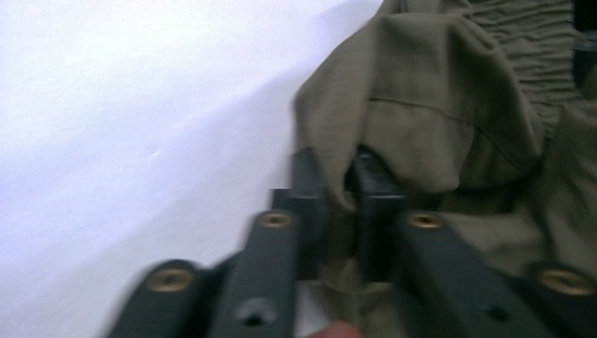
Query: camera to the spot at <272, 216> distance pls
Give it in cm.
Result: 7.5
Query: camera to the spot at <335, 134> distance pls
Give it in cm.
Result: 10.9
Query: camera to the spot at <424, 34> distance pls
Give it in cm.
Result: 14.5
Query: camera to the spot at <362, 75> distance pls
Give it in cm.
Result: 12.7
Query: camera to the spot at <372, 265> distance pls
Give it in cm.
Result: 8.3
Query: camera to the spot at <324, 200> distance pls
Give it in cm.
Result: 8.2
